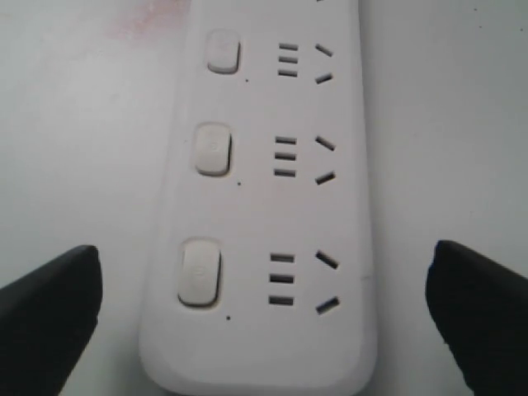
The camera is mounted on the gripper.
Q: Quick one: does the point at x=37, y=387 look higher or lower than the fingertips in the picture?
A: In the picture, the point at x=37, y=387 appears lower than the fingertips.
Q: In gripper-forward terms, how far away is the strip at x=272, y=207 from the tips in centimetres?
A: Still 1.8 cm.
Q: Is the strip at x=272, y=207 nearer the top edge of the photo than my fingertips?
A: Yes.
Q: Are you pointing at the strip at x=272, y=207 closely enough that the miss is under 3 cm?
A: Yes.
